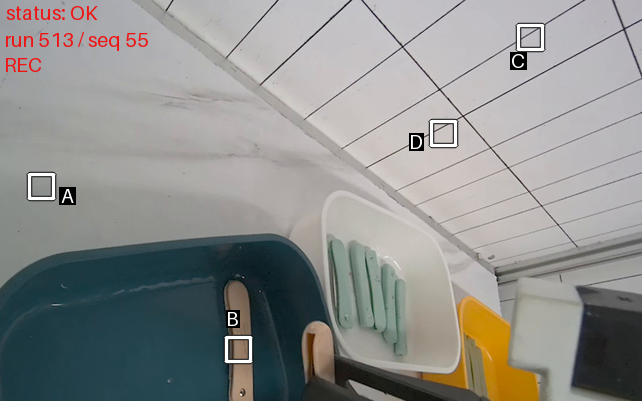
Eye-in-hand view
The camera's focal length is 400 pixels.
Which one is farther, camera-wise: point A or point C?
Point C
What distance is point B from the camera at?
About 0.309 m
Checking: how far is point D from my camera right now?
About 0.586 m
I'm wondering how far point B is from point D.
About 0.408 m
